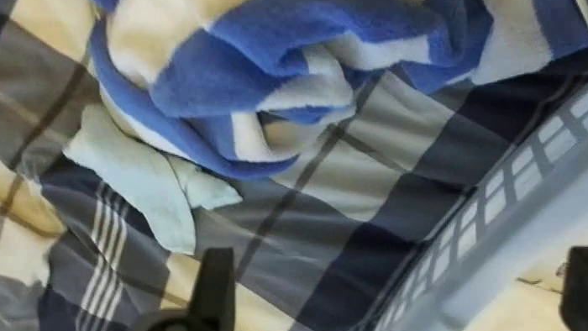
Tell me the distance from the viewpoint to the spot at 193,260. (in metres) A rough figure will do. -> 0.66 metres.
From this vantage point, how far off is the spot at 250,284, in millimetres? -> 667 millimetres.
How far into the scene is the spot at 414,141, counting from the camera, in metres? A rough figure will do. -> 0.58 metres.
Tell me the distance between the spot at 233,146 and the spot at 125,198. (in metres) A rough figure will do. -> 0.19 metres.
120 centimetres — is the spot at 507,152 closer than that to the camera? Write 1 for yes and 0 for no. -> 1
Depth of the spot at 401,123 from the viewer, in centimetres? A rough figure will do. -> 57 centimetres.
